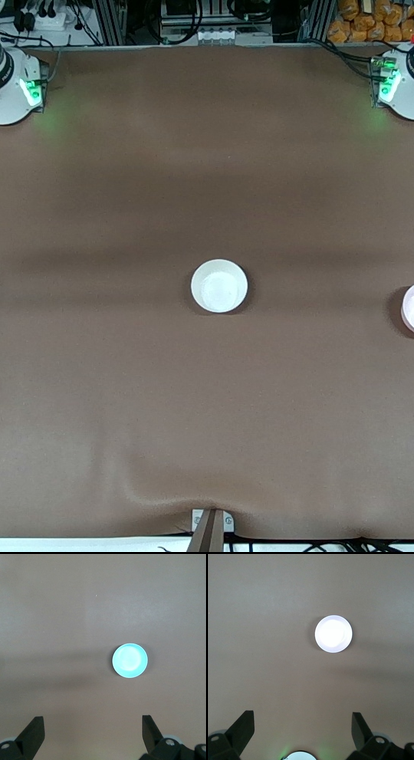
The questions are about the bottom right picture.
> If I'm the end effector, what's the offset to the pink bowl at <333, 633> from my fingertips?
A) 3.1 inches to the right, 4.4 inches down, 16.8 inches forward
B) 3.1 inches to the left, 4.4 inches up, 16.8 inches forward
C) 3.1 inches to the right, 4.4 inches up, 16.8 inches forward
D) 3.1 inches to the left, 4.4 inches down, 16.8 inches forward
C
